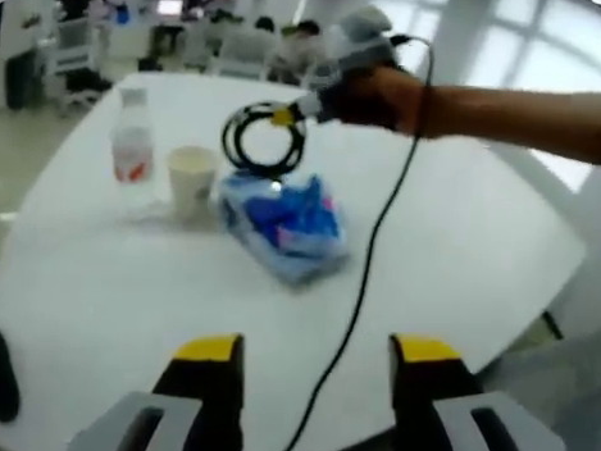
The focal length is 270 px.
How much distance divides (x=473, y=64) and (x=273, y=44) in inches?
82.78

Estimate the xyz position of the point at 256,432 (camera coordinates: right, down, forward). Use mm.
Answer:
(-40, 178, 183)

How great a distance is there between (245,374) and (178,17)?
11.030 ft

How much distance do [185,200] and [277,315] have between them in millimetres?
183

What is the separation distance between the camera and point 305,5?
4477 millimetres

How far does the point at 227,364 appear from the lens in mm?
85

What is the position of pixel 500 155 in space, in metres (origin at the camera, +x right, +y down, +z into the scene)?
(1.885, -0.666, 2.015)

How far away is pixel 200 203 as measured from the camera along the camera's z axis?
340mm

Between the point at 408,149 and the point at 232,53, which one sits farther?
the point at 232,53

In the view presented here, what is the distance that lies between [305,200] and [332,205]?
0.073 metres

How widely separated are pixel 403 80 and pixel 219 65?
233.0cm

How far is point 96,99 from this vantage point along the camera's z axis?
6.873 ft

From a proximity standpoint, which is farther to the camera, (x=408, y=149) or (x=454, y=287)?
(x=408, y=149)

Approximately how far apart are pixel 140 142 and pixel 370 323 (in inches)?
13.42

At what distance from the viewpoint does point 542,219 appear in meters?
0.912

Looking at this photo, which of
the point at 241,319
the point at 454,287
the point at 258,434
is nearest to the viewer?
the point at 258,434

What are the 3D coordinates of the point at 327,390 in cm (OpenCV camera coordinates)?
(2.4, 16.1, 23.0)

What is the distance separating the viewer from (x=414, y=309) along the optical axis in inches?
13.27

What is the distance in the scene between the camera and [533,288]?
456 millimetres

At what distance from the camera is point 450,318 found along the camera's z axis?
0.338 m

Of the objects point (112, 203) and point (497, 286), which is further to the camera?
point (497, 286)

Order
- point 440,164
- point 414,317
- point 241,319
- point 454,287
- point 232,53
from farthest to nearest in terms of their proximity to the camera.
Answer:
point 232,53
point 440,164
point 454,287
point 414,317
point 241,319

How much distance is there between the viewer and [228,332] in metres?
0.252
